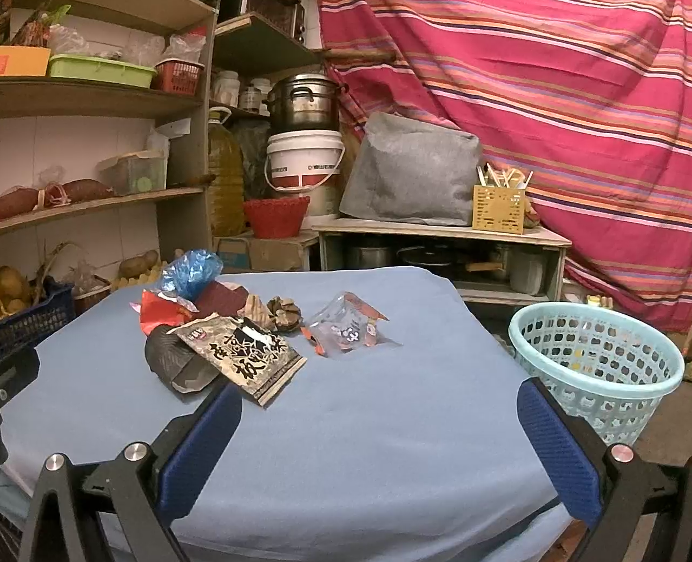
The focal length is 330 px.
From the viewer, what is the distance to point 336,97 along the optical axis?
3.859 feet

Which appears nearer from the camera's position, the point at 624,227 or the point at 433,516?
the point at 433,516

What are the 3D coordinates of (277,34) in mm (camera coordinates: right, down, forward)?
(-270, -897, 959)

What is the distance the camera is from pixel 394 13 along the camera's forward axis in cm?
107.2

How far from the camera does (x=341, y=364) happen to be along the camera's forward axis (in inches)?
14.01

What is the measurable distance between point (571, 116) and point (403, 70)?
70.3cm

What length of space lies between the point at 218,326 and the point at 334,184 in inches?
39.61

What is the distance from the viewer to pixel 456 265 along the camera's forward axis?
1.03 metres

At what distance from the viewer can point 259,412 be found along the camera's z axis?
0.28m

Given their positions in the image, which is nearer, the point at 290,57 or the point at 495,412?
the point at 495,412

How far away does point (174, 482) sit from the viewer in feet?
0.20

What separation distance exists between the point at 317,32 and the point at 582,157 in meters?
1.28

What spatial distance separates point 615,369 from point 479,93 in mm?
1097

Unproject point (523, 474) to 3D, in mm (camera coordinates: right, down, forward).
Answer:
(125, 139, 186)

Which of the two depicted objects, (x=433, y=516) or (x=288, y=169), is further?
(x=288, y=169)

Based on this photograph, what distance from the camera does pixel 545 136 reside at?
102.0cm

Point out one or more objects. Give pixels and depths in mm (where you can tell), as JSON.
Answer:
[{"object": "pale blue laundry-style basket", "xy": [601, 372]}, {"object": "dark printed packet", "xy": [246, 354], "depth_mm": 321}, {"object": "crumpled brown scrap", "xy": [284, 314], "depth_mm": 434}, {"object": "striped red cloth", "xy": [539, 80], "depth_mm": 974}, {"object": "low cabinet", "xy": [444, 244]}, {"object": "clear packet", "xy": [347, 332]}]

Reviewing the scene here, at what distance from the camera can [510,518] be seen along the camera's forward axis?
0.18 meters
